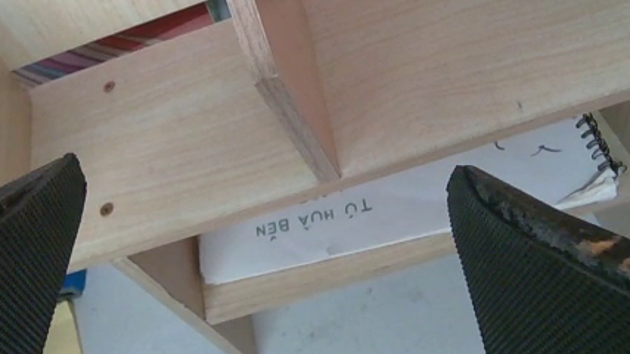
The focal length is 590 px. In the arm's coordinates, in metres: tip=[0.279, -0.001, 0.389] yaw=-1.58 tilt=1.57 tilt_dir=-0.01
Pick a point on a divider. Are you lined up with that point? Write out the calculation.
Divider: pixel (270, 25)
Where the gripper would land if it went straight down: (360, 340)
Error right in the image ≈ -0.013 m
Error up in the image ≈ 0.105 m
Image right, in the arm's axes = (cos(yaw), sin(yaw)) = (cos(-1.58), sin(-1.58)) = (-0.009, -1.000)
Image up, in the arm's axes = (-sin(yaw), cos(yaw)) = (1.000, -0.009)
Move = error right * image right + error up * image up = -0.013 * (-0.009, -1.000) + 0.105 * (1.000, -0.009) = (0.105, 0.012) m
New position = tip + move = (0.279, -0.001) + (0.105, 0.012) = (0.384, 0.011) m
Length of the move = sqrt(0.105^2 + 0.012^2) = 0.106 m
Lined up (within 0.02 m)? 0.106 >= 0.02, so no
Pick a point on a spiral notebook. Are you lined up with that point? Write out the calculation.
Spiral notebook: pixel (559, 162)
Where the gripper would land if it went straight down: (360, 340)
Error right in the image ≈ 0.125 m
Error up in the image ≈ 0.133 m
Image right, in the arm's axes = (cos(yaw), sin(yaw)) = (cos(-1.58), sin(-1.58)) = (-0.009, -1.000)
Image up, in the arm's axes = (-sin(yaw), cos(yaw)) = (1.000, -0.009)
Move = error right * image right + error up * image up = 0.125 * (-0.009, -1.000) + 0.133 * (1.000, -0.009) = (0.132, -0.126) m
New position = tip + move = (0.279, -0.001) + (0.132, -0.126) = (0.411, -0.127) m
Length of the move = sqrt(0.132^2 + (-0.126)^2) = 0.182 m
Lined up (within 0.02 m)? 0.182 >= 0.02, so no
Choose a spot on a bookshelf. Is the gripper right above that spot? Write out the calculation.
Bookshelf: pixel (595, 3)
Where the gripper would land if it went straight down: (360, 340)
Error right in the image ≈ 0.145 m
Error up in the image ≈ 0.163 m
Image right, in the arm's axes = (cos(yaw), sin(yaw)) = (cos(-1.58), sin(-1.58)) = (-0.009, -1.000)
Image up, in the arm's axes = (-sin(yaw), cos(yaw)) = (1.000, -0.009)
Move = error right * image right + error up * image up = 0.145 * (-0.009, -1.000) + 0.163 * (1.000, -0.009) = (0.162, -0.146) m
New position = tip + move = (0.279, -0.001) + (0.162, -0.146) = (0.441, -0.147) m
Length of the move = sqrt(0.162^2 + (-0.146)^2) = 0.218 m
Lined up (within 0.02 m)? 0.218 >= 0.02, so no
